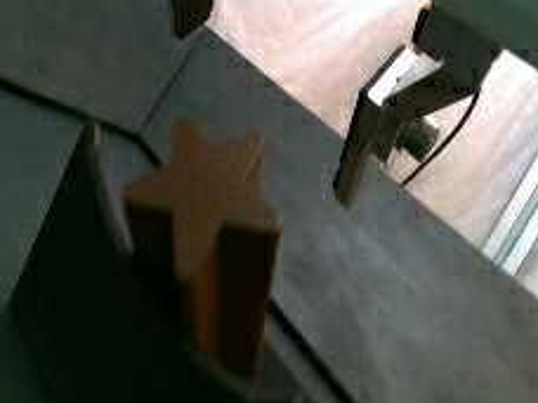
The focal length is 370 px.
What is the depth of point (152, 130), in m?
0.466
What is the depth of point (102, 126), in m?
0.421
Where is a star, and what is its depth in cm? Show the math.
Pixel: (201, 229)
Opposite edges: (133, 233), (275, 256)
Apparent size = √((275 - 133)² + (256 - 233)²) = 144 px
Actual size ≈ 4.9 cm
Depth = focal length · actual size / apparent size = 370 · 4.9 / 144 = 12.6 cm
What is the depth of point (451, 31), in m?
0.088
